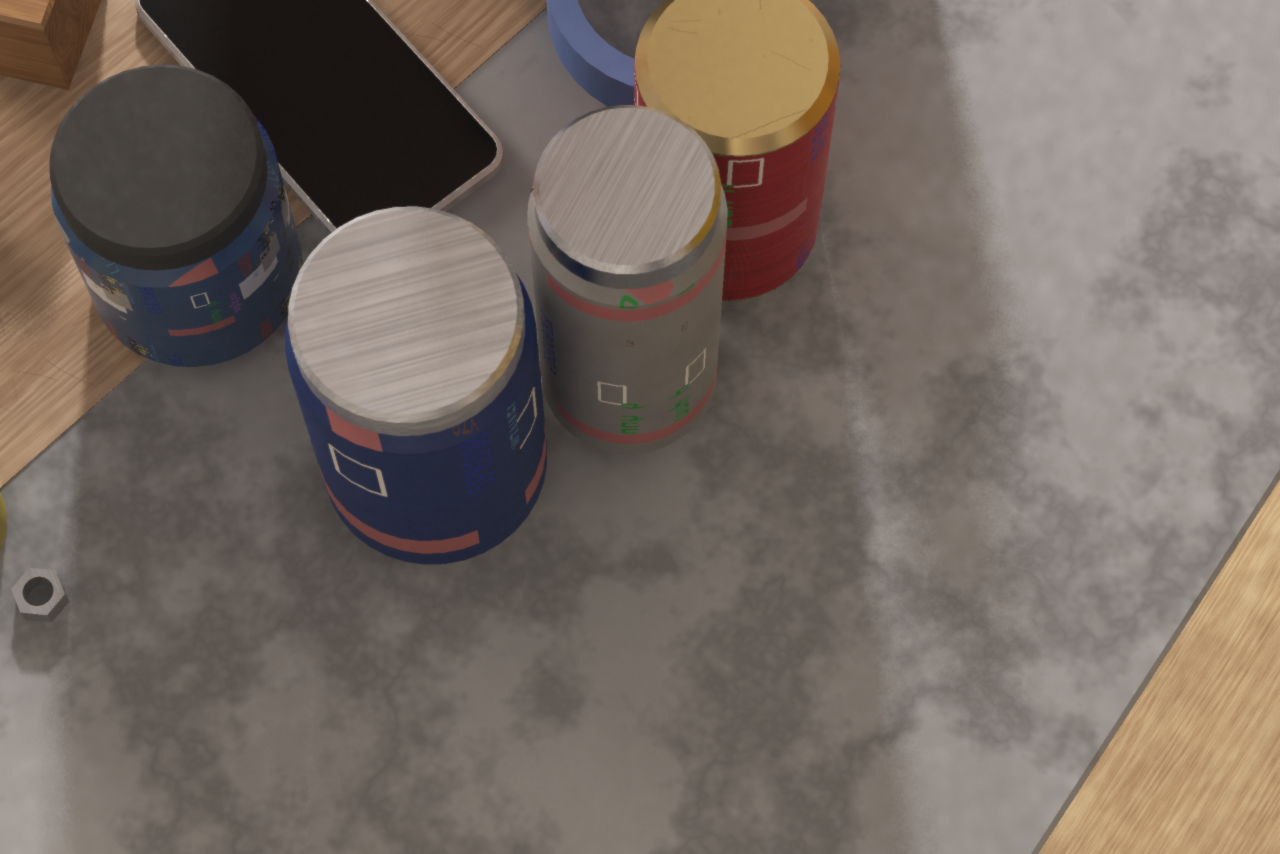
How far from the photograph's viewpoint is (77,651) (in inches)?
36.48

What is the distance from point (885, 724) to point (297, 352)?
0.242 metres

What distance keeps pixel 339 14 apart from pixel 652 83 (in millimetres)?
184

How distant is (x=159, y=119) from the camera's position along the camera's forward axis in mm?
894

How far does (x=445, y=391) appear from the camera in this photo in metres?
0.817

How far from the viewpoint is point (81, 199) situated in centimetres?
88.3

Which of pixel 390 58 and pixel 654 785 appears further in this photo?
pixel 390 58

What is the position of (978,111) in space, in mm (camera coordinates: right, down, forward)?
(124, -116, 1001)

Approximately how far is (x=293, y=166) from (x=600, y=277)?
0.680 ft

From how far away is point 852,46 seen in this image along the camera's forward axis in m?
1.011

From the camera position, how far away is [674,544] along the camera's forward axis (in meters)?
0.941

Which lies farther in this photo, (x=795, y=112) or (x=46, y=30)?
(x=46, y=30)

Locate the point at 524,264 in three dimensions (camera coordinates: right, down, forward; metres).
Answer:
(-0.041, -0.058, 0.979)

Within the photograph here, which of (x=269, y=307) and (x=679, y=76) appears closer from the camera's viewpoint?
(x=679, y=76)

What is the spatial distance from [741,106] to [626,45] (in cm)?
15.6

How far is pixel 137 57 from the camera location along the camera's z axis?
1.008 metres

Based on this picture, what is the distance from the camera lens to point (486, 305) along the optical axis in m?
0.827
